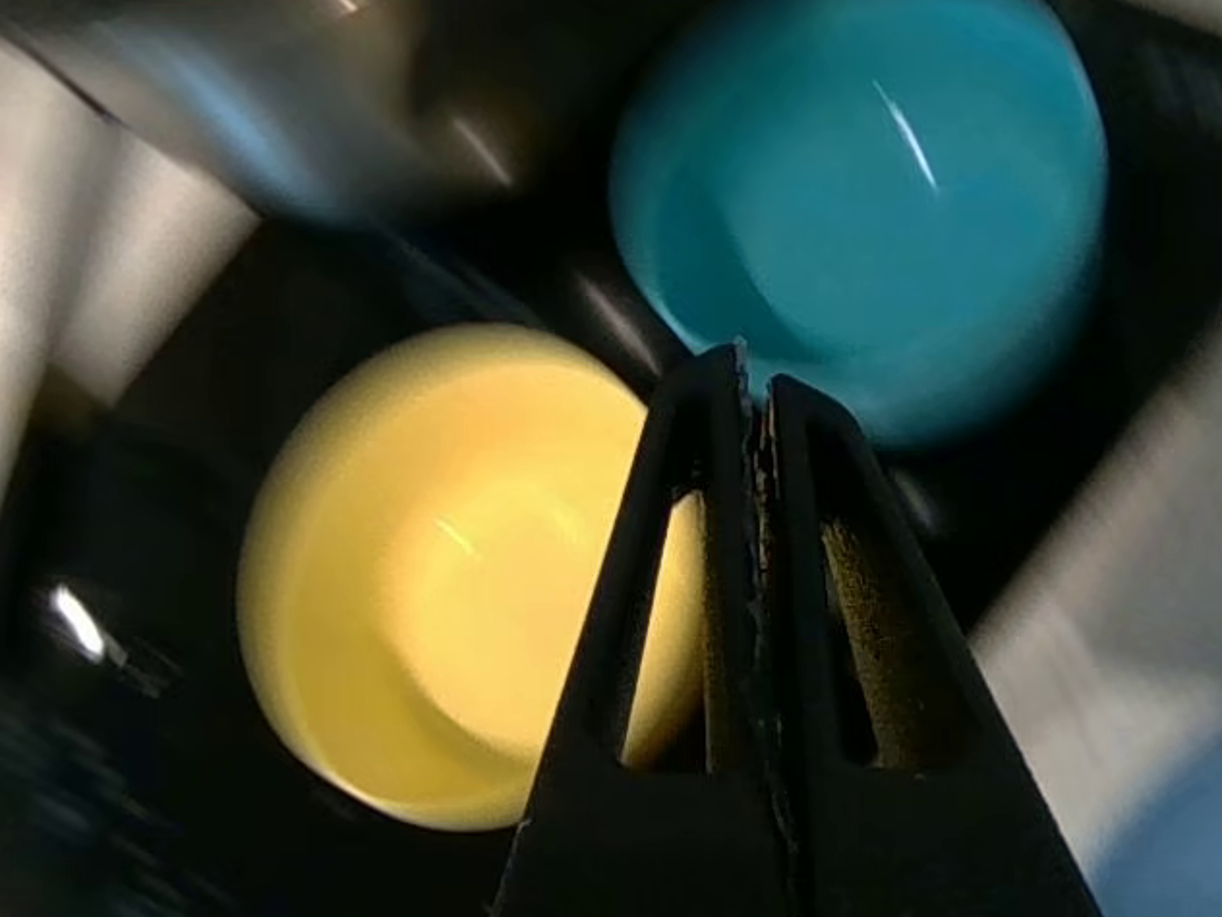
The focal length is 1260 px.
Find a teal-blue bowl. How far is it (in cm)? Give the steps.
Pixel: (861, 138)
Opposite edges: (680, 47), (1082, 312)
Apparent size = √((1082 - 680)² + (312 - 47)²) = 481 px
Actual size ≈ 12.6 cm
Distance = focal length × actual size / apparent size = 1260 × 12.6 / 481 = 33.0 cm
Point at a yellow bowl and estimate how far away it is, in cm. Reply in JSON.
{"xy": [432, 519], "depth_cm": 35.2}
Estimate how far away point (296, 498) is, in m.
0.337
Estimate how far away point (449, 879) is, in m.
0.329
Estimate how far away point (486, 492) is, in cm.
35.2
